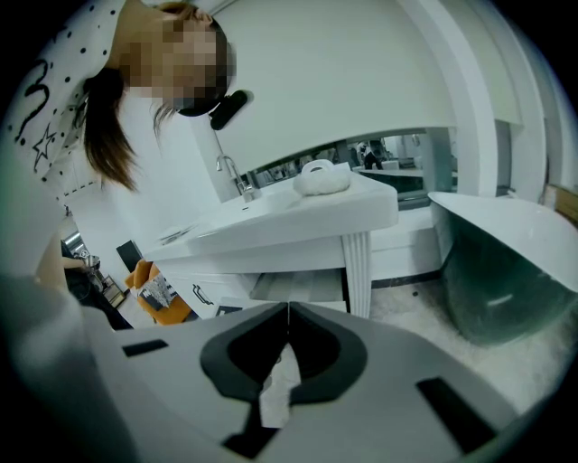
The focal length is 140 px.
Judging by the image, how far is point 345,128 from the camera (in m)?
0.608

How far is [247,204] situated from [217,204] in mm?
328

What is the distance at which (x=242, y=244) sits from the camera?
0.238m

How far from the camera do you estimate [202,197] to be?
84.7cm

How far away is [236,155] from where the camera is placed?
0.828 meters

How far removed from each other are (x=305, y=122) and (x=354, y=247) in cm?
76.9

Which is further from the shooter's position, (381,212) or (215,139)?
(215,139)

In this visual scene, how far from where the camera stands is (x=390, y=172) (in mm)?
1165

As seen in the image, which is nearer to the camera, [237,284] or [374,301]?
[237,284]

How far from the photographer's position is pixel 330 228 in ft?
0.592

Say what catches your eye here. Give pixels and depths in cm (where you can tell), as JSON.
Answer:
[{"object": "drawer", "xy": [298, 287]}, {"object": "faucet", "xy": [237, 176], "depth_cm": 63.7}, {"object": "dark-sided bathtub", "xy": [506, 272]}, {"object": "white sink counter", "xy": [298, 222], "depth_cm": 18.8}]

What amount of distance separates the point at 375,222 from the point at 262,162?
0.846 metres

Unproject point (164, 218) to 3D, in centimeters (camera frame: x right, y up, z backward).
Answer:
(-130.1, 14.7, -110.7)

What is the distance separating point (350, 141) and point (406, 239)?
0.659m

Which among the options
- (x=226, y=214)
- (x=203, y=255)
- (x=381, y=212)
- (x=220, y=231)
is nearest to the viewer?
(x=381, y=212)

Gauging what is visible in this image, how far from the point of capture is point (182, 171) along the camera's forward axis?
78.2 centimetres

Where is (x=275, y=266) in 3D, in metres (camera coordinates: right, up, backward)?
(-0.035, -0.076, -0.297)

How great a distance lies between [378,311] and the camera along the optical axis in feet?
2.424
